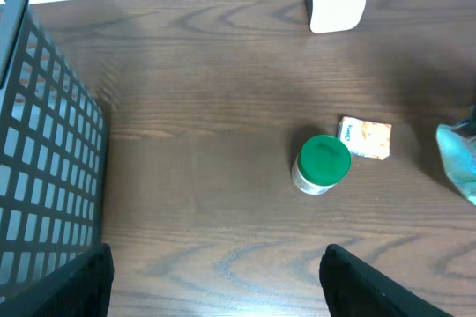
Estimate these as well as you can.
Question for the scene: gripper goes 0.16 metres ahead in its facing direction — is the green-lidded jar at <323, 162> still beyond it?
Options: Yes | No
Yes
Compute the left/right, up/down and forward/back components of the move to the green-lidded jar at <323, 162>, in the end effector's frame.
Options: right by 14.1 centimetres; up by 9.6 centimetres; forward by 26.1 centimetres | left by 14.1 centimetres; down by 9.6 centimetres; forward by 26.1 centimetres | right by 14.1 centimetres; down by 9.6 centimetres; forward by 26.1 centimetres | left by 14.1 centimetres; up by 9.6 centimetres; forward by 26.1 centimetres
right by 14.1 centimetres; down by 9.6 centimetres; forward by 26.1 centimetres
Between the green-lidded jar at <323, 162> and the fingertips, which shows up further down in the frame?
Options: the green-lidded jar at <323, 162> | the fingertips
the fingertips
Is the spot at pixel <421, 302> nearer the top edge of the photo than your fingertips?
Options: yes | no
no
